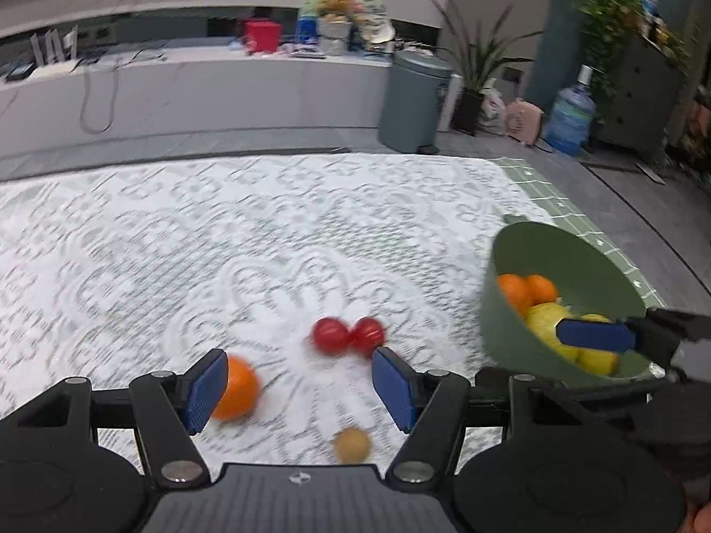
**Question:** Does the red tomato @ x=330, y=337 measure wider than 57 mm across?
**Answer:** no

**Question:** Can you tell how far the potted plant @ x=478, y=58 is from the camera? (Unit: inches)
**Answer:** around 64.9 in

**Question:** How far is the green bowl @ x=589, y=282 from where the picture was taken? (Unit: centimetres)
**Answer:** around 35.0 cm

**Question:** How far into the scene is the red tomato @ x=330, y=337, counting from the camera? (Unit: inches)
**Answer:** around 12.1 in

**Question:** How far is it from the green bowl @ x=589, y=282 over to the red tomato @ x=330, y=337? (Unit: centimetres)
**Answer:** around 30.0 cm

